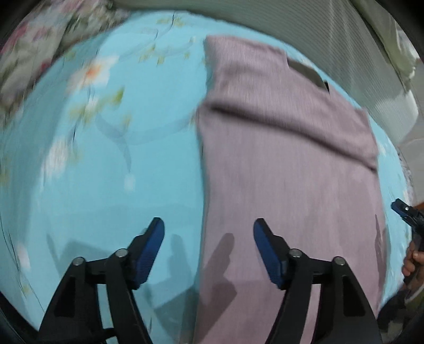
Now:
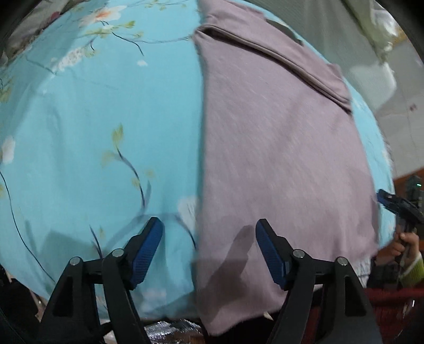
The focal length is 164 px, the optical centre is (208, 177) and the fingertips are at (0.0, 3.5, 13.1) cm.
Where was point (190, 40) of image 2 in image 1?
[191, 124]
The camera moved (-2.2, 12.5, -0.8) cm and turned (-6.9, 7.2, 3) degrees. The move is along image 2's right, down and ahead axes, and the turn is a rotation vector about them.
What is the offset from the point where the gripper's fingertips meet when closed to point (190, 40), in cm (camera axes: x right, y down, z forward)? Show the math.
Same point in image 1: (191, 124)
Lens distortion: too large to triangulate
Depth ≈ 17.6 cm
Right of the camera ≈ -2.6 cm
Down from the camera ≈ -20.2 cm
Offset = (right, down, depth) - fingertips = (-2.6, -20.2, 17.6) - (0.0, 3.5, 13.1) = (-2.6, -23.7, 4.5) cm
Between the fingers? no
